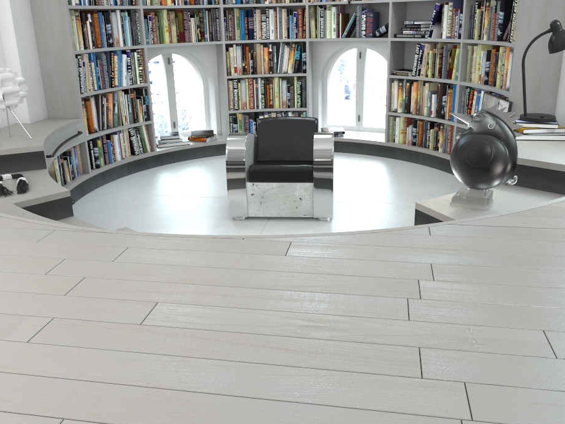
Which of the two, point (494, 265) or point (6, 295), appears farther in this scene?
point (494, 265)

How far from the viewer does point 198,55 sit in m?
6.27

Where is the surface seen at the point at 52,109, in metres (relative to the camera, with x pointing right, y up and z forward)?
(-2.10, 0.94, 4.97)

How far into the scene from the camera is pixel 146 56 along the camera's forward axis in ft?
18.3

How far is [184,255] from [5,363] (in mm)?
737

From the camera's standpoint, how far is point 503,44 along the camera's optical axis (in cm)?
437

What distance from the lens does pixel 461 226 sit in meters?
2.24

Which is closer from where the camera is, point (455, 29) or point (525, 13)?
point (525, 13)

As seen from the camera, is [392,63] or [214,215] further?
[392,63]

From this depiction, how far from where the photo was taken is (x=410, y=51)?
5892 mm

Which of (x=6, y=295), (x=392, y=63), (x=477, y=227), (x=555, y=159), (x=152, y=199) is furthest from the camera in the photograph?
(x=392, y=63)

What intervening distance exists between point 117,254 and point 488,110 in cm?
196

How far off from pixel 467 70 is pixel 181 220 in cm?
295

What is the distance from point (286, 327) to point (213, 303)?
27 cm

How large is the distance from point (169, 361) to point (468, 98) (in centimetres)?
445

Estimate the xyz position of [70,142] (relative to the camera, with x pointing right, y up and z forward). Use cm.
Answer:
(-185, 61, 477)

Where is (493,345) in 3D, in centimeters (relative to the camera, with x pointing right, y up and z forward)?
(55, -35, 145)

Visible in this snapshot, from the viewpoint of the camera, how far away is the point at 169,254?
2.04 metres

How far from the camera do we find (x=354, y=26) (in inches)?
236

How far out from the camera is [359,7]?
5.77 m

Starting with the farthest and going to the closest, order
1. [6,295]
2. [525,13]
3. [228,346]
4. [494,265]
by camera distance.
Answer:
[525,13], [494,265], [6,295], [228,346]

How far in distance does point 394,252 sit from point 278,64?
15.5ft

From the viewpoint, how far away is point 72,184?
15.7 feet
